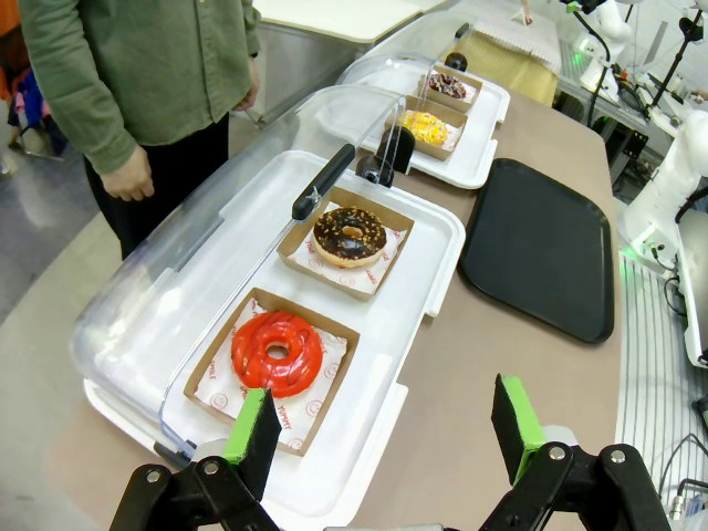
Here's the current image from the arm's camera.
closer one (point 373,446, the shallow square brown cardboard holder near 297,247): point 373,446
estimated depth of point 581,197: 0.691 metres
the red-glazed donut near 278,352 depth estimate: 0.411 metres
